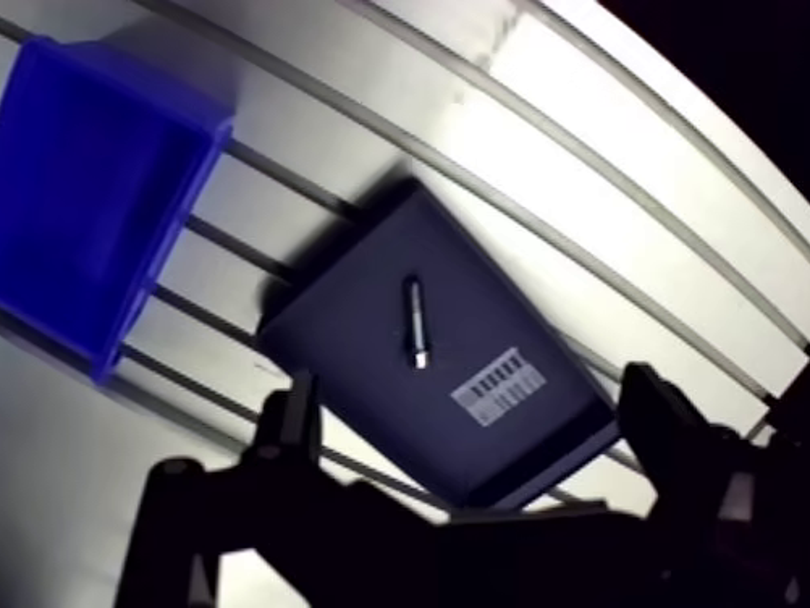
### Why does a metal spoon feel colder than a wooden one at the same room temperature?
Metal conducts heat away from your hand faster than wood does.

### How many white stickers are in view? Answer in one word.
One

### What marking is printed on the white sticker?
Black barcode-like bars

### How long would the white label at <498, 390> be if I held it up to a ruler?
5.0 cm

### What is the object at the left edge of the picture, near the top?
A blue plastic bin

